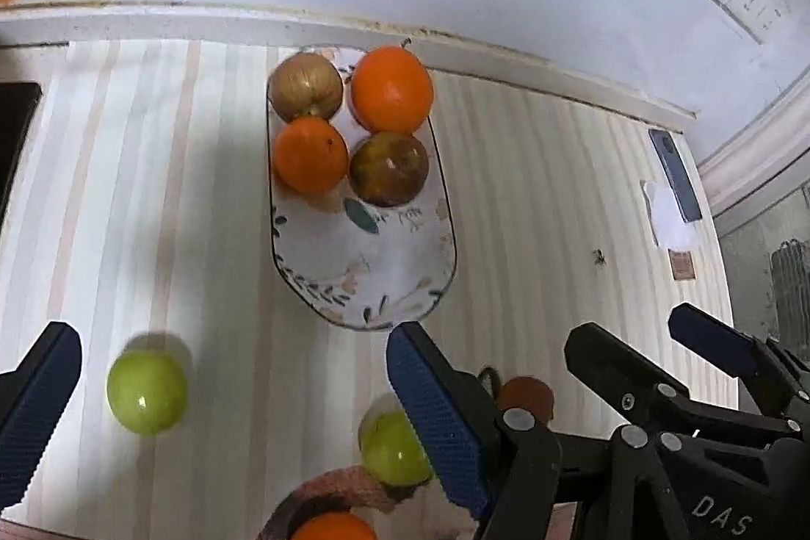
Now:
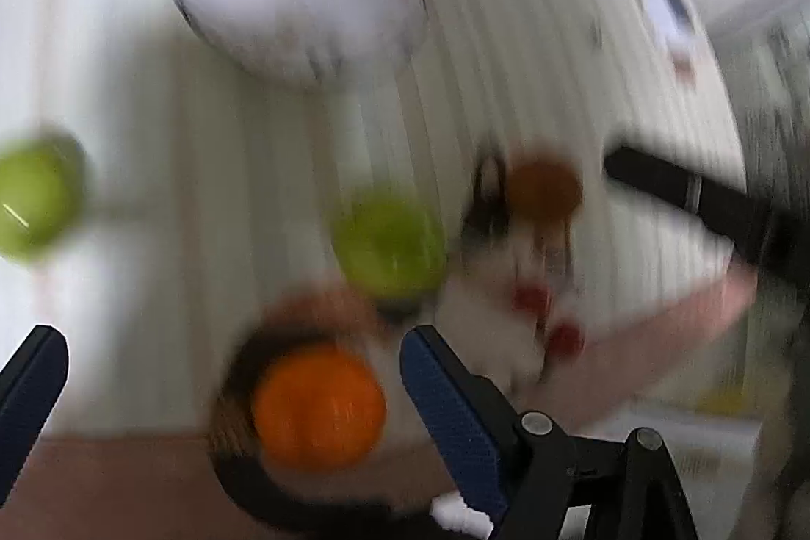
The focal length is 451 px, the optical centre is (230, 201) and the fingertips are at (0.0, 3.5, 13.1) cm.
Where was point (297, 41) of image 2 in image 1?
[356, 291]
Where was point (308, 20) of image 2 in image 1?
[366, 273]
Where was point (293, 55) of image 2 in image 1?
[352, 302]
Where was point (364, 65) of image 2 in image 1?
[403, 315]
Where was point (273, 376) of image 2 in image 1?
[302, 525]
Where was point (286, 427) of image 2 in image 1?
out of view
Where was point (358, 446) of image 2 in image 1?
out of view
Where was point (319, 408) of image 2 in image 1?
out of view
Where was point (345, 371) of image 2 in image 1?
[354, 526]
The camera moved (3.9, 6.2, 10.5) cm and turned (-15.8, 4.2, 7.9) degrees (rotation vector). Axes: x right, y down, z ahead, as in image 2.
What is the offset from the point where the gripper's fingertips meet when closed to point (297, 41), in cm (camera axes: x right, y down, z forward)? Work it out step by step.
Match in image 1: (356, 291)
Lens distortion: too large to triangulate
Depth: about 27.3 cm
Right of the camera: about 4.3 cm
Down from the camera: about -10.2 cm
Offset = (right, down, depth) - fingertips = (4.3, -10.2, 27.3) - (0.0, 3.5, 13.1) = (4.3, -13.7, 14.2) cm
Is that point where the fingertips would close? no
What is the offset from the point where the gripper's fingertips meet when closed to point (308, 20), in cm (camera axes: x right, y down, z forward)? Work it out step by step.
Match in image 1: (366, 273)
Lens distortion: too large to triangulate
Depth: about 27.7 cm
Right of the camera: about 5.1 cm
Down from the camera: about -11.9 cm
Offset = (right, down, depth) - fingertips = (5.1, -11.9, 27.7) - (0.0, 3.5, 13.1) = (5.1, -15.4, 14.6) cm
Is that point where the fingertips would close? no
